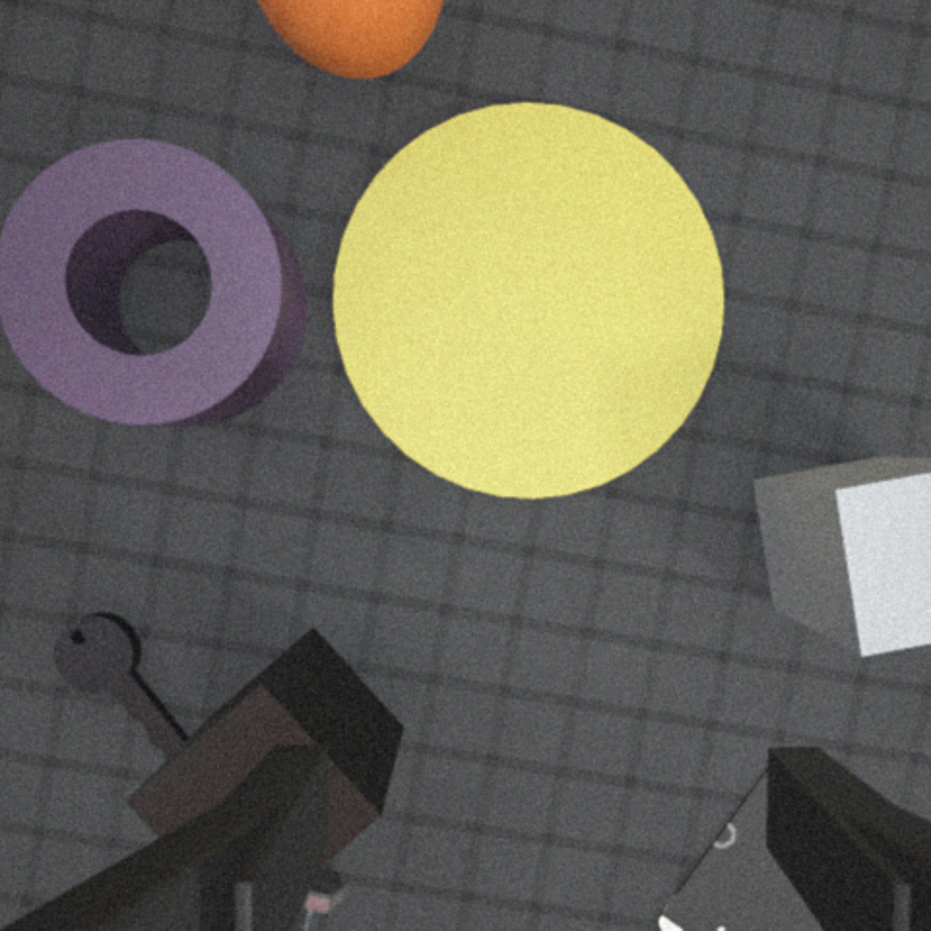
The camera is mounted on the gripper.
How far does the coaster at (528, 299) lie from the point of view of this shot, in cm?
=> It's 14 cm away.
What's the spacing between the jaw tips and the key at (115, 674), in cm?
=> It's 11 cm.
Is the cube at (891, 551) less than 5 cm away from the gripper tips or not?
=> no
